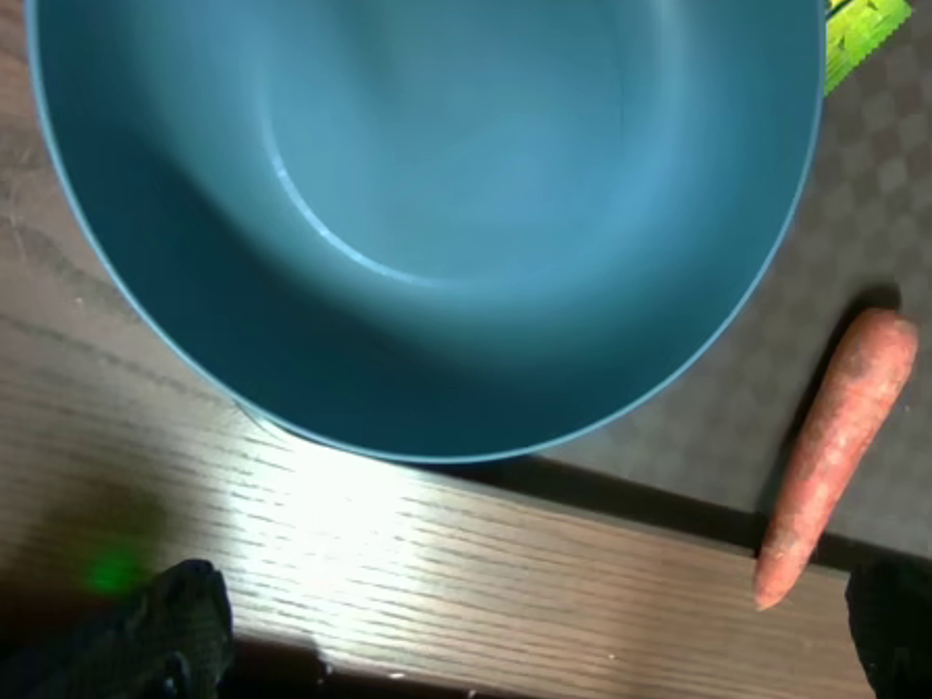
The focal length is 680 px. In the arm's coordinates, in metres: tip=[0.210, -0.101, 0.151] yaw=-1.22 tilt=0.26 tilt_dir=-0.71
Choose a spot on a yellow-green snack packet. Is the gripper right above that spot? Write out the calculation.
Yellow-green snack packet: at (868, 11)
Where the gripper would land: (434, 317)
Gap right in the picture ≈ 0.150 m
Gap up in the picture ≈ 0.101 m
Picture right, in the arm's axes = (cos(yaw), sin(yaw)) = (cos(-1.22), sin(-1.22)) = (0.344, -0.939)
Picture up, in the arm's axes = (-sin(yaw), cos(yaw)) = (0.939, 0.344)
Move = gap right * picture right + gap up * picture up = 0.150 * (0.344, -0.939) + 0.101 * (0.939, 0.344) = (0.146, -0.106) m
Goal = tip + move = (0.210, -0.101) + (0.146, -0.106) = (0.356, -0.207) m
Length of the move = sqrt(0.146^2 + (-0.106)^2) = 0.180 m
Lined up (within 0.02 m)? 0.180 >= 0.02, so no
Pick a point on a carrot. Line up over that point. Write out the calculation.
Carrot: at (872, 358)
Where the gripper would land: (434, 317)
Gap right in the picture ≈ 0.166 m
Gap up in the picture ≈ -0.021 m
Picture right, in the arm's axes = (cos(yaw), sin(yaw)) = (cos(-1.22), sin(-1.22)) = (0.344, -0.939)
Picture up, in the arm's axes = (-sin(yaw), cos(yaw)) = (0.939, 0.344)
Move = gap right * picture right + gap up * picture up = 0.166 * (0.344, -0.939) + (-0.021) * (0.939, 0.344) = (0.037, -0.163) m
Goal = tip + move = (0.210, -0.101) + (0.037, -0.163) = (0.247, -0.264) m
Length of the move = sqrt(0.037^2 + (-0.163)^2) = 0.167 m
Lined up before moving (within 0.02 m)? 0.167 >= 0.02, so no
